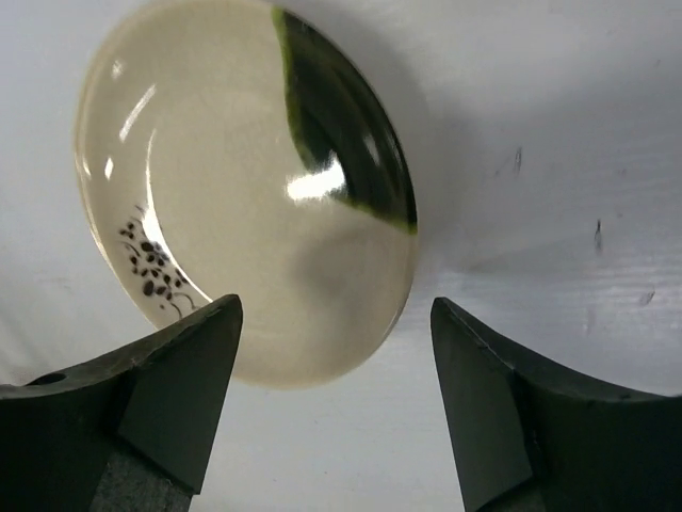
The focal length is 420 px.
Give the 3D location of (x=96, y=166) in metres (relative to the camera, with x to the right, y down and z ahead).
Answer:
(-0.111, -0.042, 0.184)

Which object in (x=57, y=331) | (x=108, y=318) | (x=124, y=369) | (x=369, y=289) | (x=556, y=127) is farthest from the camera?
(x=57, y=331)

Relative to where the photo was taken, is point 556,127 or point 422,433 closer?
point 556,127

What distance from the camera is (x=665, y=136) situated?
0.402 ft

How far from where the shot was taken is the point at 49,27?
18.1 cm

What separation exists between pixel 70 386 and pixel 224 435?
0.195m

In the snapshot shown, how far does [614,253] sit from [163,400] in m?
0.145

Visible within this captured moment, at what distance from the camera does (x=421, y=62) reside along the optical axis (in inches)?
5.42

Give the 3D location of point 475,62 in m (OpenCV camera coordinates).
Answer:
(0.043, -0.064, 0.132)

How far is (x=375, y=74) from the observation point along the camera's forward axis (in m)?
0.144

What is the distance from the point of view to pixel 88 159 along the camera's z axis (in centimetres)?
18.2

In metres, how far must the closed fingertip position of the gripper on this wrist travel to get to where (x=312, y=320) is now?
0.033

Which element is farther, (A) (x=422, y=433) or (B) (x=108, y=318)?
(B) (x=108, y=318)

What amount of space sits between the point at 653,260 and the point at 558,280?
0.098 ft

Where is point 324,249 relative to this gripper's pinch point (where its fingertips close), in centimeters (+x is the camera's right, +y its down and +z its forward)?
(-0.2, -2.3, 1.8)

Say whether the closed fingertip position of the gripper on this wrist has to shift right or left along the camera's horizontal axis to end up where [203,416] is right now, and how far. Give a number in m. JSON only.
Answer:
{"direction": "left", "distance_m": 0.033}

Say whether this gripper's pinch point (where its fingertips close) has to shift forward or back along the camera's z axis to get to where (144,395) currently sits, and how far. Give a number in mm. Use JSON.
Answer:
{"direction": "back", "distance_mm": 66}

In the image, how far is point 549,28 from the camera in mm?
123

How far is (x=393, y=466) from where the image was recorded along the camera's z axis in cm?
21.1

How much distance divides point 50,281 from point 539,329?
0.869 feet

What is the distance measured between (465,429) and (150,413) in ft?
0.242

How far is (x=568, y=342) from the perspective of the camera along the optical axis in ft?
0.514

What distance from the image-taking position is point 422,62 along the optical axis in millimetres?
138

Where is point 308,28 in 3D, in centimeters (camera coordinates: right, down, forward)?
(-1.1, -7.1, 12.6)

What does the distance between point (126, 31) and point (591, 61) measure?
16.3cm

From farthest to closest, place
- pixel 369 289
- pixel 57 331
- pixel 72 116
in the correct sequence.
1. pixel 57 331
2. pixel 72 116
3. pixel 369 289

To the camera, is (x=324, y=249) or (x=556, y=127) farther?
(x=324, y=249)
